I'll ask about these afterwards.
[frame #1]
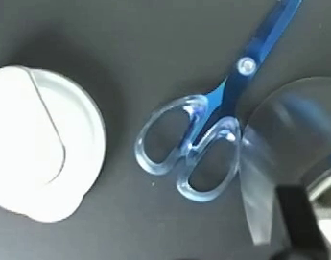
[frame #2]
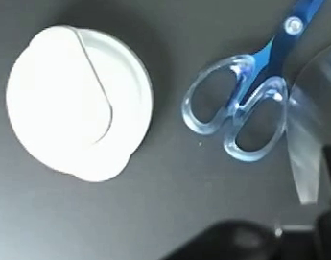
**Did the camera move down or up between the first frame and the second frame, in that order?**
down

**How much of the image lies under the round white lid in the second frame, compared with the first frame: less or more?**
more

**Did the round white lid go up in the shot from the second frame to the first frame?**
no

